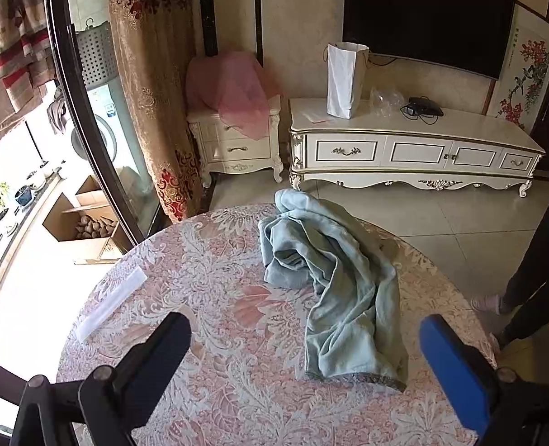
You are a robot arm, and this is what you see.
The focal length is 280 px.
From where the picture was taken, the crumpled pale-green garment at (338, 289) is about 0.37 m away.
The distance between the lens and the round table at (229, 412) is 0.30 m.
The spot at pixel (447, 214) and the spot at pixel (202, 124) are 1.57 m apart.
